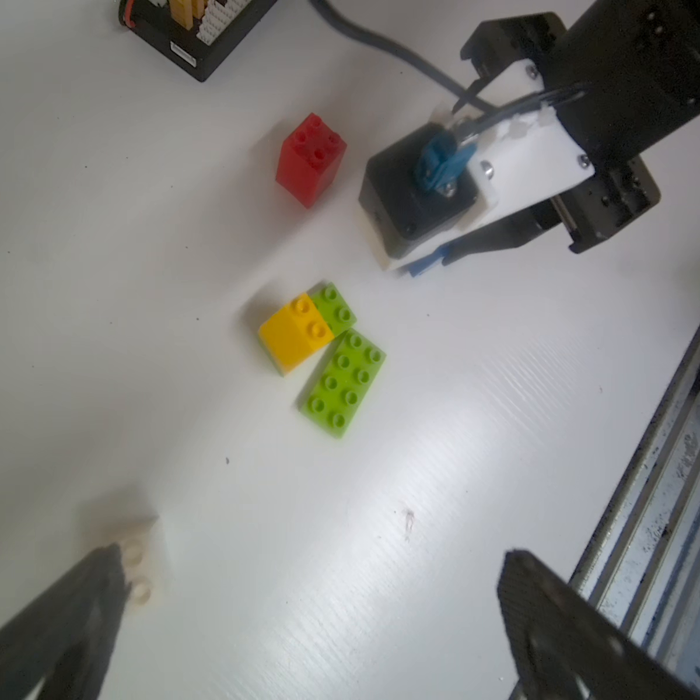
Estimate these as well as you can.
To tow the black box near (x=199, y=56) closer to the centre of the photo, which side of it should the rope be tied to, right or left?
right
Which way should the camera turn, left or right, for the black box near (x=199, y=56) to still be visible after whatever is at the centre of the current view has left the frame?
left
